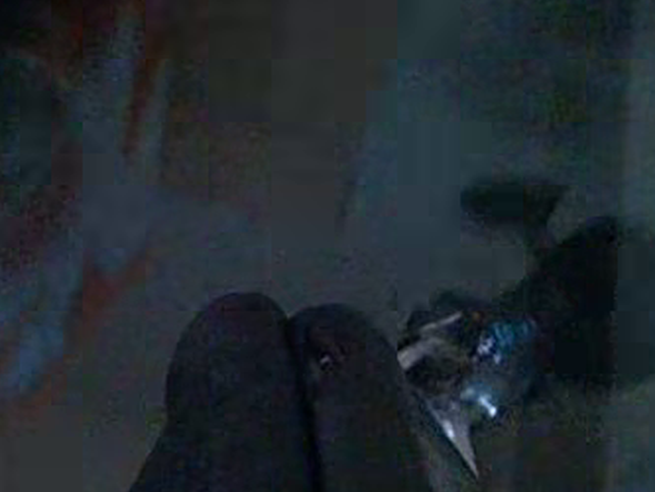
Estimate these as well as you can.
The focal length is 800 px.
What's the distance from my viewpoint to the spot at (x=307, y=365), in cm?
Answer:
7.8 centimeters
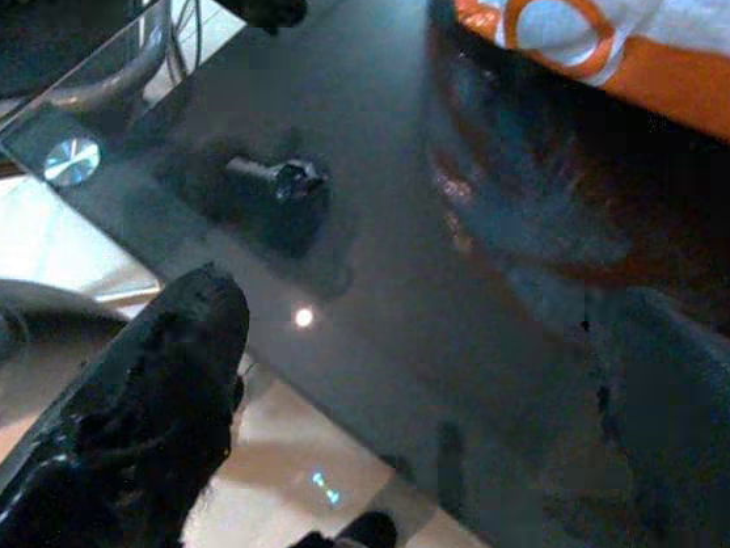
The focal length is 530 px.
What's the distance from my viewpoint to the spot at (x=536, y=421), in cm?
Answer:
22.3 centimeters
